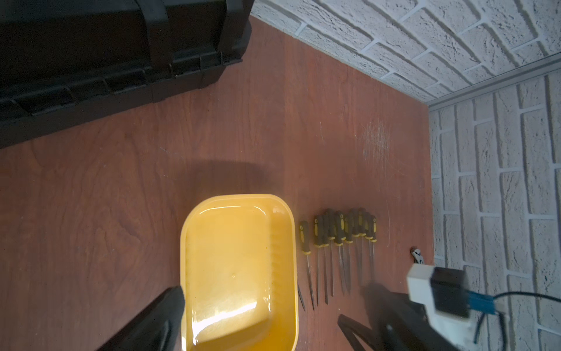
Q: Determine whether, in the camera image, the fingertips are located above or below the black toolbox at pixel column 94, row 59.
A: below
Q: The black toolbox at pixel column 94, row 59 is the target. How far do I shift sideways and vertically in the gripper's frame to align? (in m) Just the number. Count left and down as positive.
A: [+0.147, -0.098]
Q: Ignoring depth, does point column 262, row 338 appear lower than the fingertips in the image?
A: yes
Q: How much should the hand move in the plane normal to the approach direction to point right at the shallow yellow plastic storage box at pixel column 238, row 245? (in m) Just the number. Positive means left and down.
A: [+0.064, +0.154]
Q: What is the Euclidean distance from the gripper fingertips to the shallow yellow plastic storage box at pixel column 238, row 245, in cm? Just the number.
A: 24.9
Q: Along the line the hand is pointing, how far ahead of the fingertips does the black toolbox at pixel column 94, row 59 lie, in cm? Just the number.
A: 12.0
